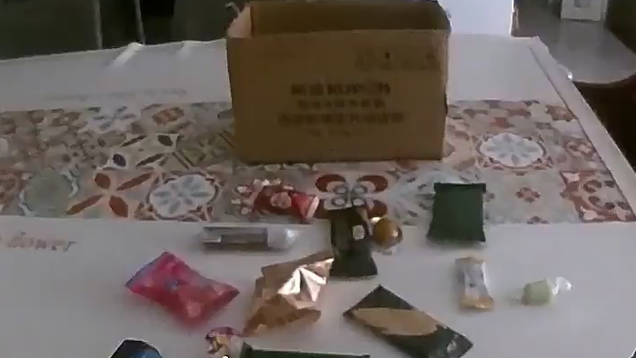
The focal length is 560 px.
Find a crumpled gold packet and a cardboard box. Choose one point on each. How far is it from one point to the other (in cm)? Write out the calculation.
Crumpled gold packet: at (289, 291), depth: about 40.3 cm
Cardboard box: at (339, 80), depth: about 56.4 cm
Offset in the image plane: about 18.4 cm
Depth offset = 56.4 - 40.3 = 16.1 cm
Distance = sqrt(offset in the image plane^2 + depth offset^2) = sqrt(18.4^2 + 16.1^2) = 24.4 cm
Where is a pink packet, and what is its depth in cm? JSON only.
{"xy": [182, 286], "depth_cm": 41.7}
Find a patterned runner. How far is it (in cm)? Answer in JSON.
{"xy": [44, 153], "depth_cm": 65.1}
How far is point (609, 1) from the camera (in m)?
3.570
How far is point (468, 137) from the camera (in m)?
0.671
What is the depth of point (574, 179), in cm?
59.3
